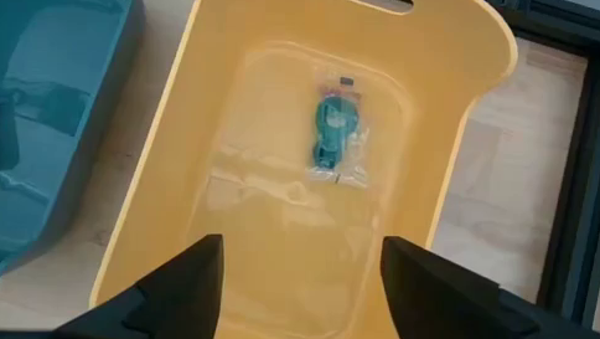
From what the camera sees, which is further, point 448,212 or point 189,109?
point 448,212

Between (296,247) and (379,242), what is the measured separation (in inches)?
1.94

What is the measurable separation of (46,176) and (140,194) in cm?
10.5

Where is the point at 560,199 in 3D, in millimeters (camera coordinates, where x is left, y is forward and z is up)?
(-164, 265, -19)

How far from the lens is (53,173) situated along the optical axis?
0.742ft

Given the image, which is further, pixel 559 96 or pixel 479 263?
pixel 559 96

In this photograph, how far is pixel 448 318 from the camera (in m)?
0.077

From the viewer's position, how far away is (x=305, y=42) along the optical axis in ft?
0.810

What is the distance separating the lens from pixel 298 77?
0.251m

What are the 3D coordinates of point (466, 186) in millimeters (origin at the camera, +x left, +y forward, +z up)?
(-104, 261, -11)

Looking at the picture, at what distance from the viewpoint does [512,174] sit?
266 millimetres

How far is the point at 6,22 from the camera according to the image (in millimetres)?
234

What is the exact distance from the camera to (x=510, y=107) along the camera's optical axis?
0.272m

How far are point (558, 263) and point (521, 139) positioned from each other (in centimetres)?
7.9

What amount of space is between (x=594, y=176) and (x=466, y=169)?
73 millimetres

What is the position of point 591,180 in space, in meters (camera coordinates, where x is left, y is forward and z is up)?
(-0.175, 0.255, -0.007)

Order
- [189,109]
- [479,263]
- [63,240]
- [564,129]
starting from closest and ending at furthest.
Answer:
1. [189,109]
2. [63,240]
3. [479,263]
4. [564,129]

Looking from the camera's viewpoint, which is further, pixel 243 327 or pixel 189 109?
pixel 243 327

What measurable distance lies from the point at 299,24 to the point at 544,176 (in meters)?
0.183

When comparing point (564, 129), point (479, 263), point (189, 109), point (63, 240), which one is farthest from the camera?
point (564, 129)

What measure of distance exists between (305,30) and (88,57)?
133 mm

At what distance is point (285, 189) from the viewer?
242 millimetres

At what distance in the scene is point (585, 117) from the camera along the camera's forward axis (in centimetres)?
27.0
